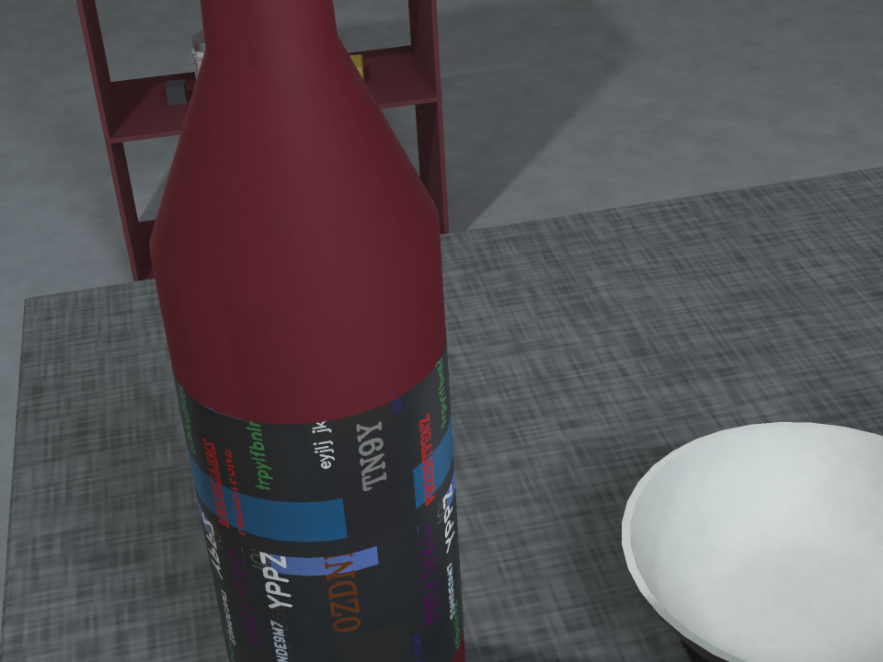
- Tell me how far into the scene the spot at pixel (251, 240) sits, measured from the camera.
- 324mm
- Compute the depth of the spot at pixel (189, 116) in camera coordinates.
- 333mm
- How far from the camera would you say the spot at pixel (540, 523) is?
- 534mm
